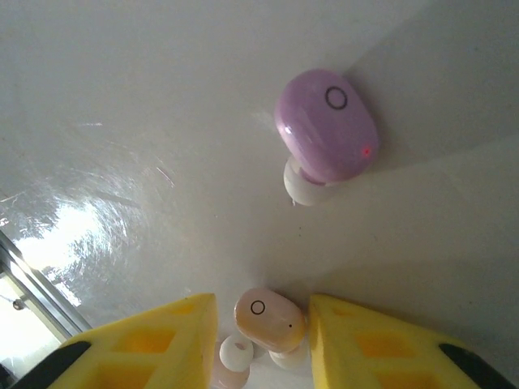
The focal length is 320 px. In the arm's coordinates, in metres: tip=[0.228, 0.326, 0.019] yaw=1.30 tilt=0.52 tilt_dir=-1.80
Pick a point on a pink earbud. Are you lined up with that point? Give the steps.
Pink earbud: at (270, 318)
Going straight down, the gripper lands at: (262, 308)
Error right in the image ~ 0.004 m
Error up in the image ~ 0.000 m
Image right, in the arm's axes = (cos(yaw), sin(yaw)) = (cos(1.30), sin(1.30)) = (0.267, 0.964)
Image up, in the arm's axes = (-sin(yaw), cos(yaw)) = (-0.964, 0.267)
Move = error right * image right + error up * image up = 0.004 * (0.267, 0.964) + 0.000 * (-0.964, 0.267) = (0.001, 0.004) m
Target = tip + move = (0.228, 0.326) + (0.001, 0.004) = (0.229, 0.330) m
Length of the move = sqrt(0.001**2 + 0.004**2) = 0.004 m
Lined up (within 0.02 m)? 0.004 < 0.02, so yes
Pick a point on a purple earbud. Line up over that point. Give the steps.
Purple earbud: at (326, 136)
Going straight down, the gripper lands at: (262, 308)
Error right in the image ~ 0.016 m
Error up in the image ~ 0.056 m
Image right, in the arm's axes = (cos(yaw), sin(yaw)) = (cos(1.30), sin(1.30)) = (0.267, 0.964)
Image up, in the arm's axes = (-sin(yaw), cos(yaw)) = (-0.964, 0.267)
Move = error right * image right + error up * image up = 0.016 * (0.267, 0.964) + 0.056 * (-0.964, 0.267) = (-0.050, 0.030) m
Target = tip + move = (0.228, 0.326) + (-0.050, 0.030) = (0.178, 0.356) m
Length of the move = sqrt((-0.050)**2 + 0.030**2) = 0.058 m
Lined up already (within 0.02 m)? 0.058 >= 0.02, so no
